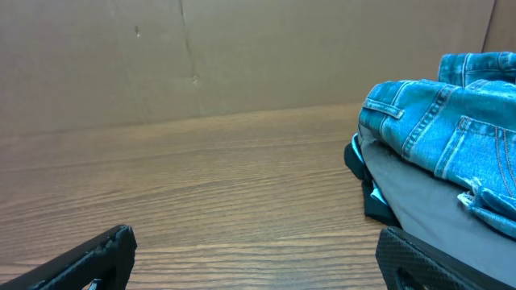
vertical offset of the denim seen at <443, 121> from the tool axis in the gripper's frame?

down by 2.5 cm

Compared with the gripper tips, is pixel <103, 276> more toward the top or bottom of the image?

bottom

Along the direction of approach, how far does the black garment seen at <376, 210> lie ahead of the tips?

around 17.9 cm

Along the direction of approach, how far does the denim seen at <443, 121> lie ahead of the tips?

around 20.0 cm

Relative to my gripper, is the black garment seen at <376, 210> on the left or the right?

right

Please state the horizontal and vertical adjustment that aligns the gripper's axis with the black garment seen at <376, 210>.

right by 14.4 cm, down by 13.1 cm

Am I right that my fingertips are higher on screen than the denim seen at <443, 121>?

no

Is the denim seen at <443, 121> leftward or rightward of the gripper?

right

